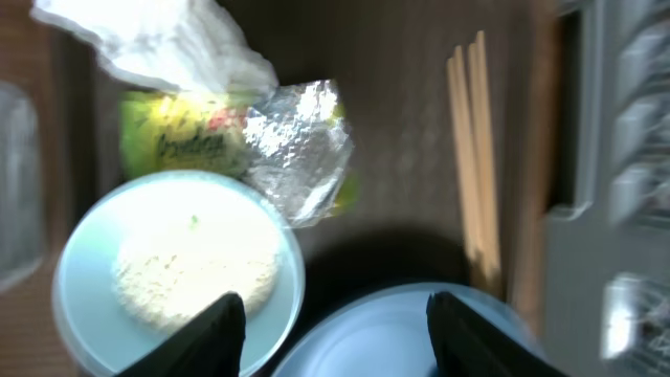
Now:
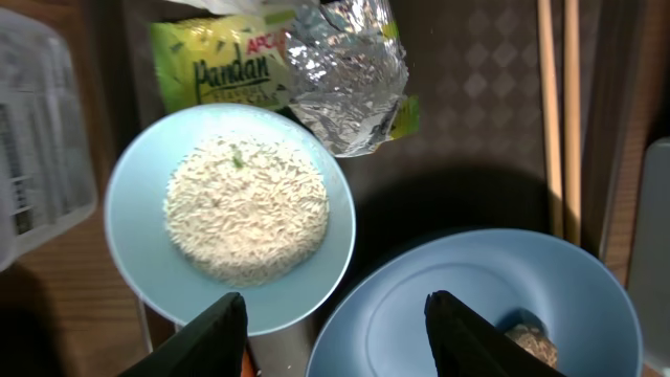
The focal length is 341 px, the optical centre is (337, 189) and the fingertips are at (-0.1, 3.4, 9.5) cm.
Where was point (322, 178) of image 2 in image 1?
[274, 235]
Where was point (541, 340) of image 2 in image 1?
out of view
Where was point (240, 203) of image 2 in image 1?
[193, 261]
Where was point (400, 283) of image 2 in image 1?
[343, 336]
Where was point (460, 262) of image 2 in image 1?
[393, 319]
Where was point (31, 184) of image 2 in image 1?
out of view
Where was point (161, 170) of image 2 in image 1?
[116, 233]
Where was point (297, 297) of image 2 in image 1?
[247, 349]
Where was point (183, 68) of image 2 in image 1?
[146, 141]
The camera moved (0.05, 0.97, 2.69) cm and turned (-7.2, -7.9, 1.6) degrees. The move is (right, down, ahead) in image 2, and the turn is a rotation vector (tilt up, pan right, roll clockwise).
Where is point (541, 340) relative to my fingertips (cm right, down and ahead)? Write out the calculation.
Match in image 1: out of view, so can't triangulate
Estimated depth ~ 22.4 cm
Right of the camera ~ 13.6 cm
Down from the camera ~ 10.1 cm
From the fingertips = (right, down, depth) - fingertips = (13.6, 10.1, 22.4) - (-0.1, 3.4, 9.5) = (13.7, 6.7, 12.9) cm
Is that point where the fingertips would close? no
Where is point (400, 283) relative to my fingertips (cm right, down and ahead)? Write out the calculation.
Match in image 1: (343, 336)
Lens distortion: small
Without the rotation = (343, 336) rotated by (7.2, 7.9, -1.6) degrees = (393, 288)
Parallax in x = 393 - 400 = -7 px, too small to triangulate
Estimated depth ~ 22.1 cm
Right of the camera = (x - centre x) * depth / focal length = (400 - 337) * 22.1 / 341 = 4.1 cm
Down from the camera = (y - centre y) * depth / focal length = (283 - 189) * 22.1 / 341 = 6.1 cm
From the fingertips = (right, down, depth) - fingertips = (4.1, 6.1, 22.1) - (-0.1, 3.4, 9.5) = (4.2, 2.7, 12.6) cm
Is that point where the fingertips would close? no
